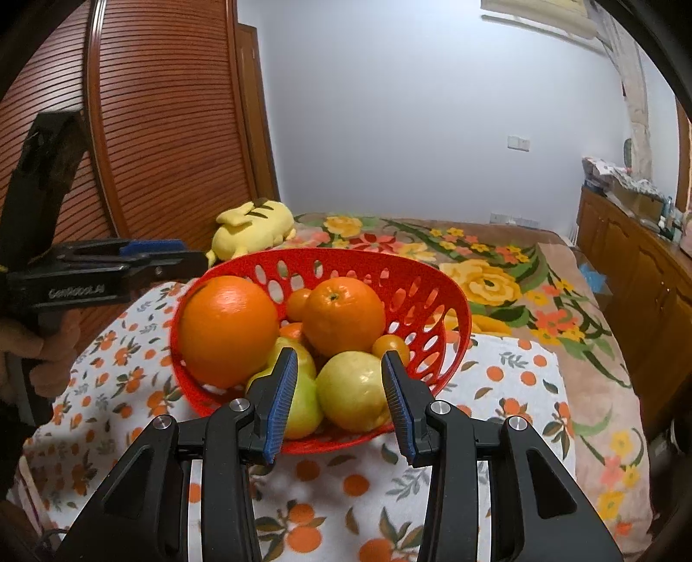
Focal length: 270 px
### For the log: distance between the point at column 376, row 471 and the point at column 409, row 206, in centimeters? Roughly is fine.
204 centimetres

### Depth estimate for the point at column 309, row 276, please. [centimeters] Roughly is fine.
31 centimetres

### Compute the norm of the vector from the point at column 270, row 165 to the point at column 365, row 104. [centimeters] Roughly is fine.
93 centimetres

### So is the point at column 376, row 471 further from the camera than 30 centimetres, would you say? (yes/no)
no

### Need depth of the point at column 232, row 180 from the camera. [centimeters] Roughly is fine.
107 centimetres

